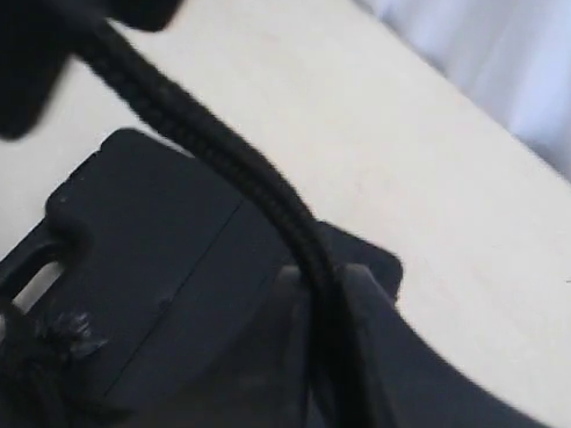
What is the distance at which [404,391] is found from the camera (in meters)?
0.071

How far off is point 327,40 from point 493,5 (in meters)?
0.160

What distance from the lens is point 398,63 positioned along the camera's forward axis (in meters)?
0.556

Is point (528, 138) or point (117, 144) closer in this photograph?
point (117, 144)

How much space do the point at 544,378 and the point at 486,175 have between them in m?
0.174

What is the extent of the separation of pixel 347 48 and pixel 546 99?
7.50 inches

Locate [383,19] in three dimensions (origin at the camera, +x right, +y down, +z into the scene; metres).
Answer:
(0.104, -0.207, 0.593)

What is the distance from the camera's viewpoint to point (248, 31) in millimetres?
547

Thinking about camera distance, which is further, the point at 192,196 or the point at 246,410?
the point at 192,196

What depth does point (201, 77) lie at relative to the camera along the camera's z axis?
50.2 centimetres

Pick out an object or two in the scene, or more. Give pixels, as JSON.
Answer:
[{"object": "long thin black cord", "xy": [224, 158]}]

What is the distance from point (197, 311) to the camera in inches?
12.33

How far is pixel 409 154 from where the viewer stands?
19.23 inches

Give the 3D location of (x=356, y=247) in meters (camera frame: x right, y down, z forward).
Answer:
(0.044, 0.021, 0.351)

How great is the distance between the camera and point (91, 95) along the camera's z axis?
1.537ft

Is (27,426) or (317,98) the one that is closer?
(27,426)

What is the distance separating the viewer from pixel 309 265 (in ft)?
0.343

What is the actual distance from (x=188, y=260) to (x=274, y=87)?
0.763 feet
